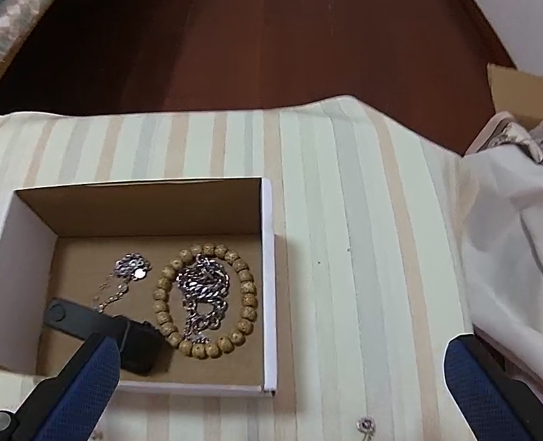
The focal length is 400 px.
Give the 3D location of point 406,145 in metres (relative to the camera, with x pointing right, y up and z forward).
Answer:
(0.118, 0.066, 0.328)

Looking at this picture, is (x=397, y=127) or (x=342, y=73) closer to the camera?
(x=397, y=127)

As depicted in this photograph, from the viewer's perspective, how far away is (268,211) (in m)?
0.216

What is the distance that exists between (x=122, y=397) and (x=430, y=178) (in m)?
0.291

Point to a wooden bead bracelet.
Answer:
(247, 302)

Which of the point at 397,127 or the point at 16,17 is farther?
the point at 16,17

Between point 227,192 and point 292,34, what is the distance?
3.357 feet

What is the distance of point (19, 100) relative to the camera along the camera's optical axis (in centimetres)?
99.0

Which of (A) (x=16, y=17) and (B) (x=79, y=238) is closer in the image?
(B) (x=79, y=238)

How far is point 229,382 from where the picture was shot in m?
0.238

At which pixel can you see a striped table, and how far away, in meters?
(349, 200), 0.303 meters

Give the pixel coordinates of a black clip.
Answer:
(92, 325)

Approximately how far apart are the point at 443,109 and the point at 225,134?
2.736 feet

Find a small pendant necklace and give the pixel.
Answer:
(132,267)

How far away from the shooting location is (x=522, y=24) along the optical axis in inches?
33.89

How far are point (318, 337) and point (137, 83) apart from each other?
0.964 m

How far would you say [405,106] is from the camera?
3.162ft

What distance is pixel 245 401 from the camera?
0.234 m

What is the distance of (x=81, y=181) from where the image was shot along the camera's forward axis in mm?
317

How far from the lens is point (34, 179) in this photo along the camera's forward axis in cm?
32.0

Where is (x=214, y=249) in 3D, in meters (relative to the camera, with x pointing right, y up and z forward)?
(-0.040, -0.020, 0.276)
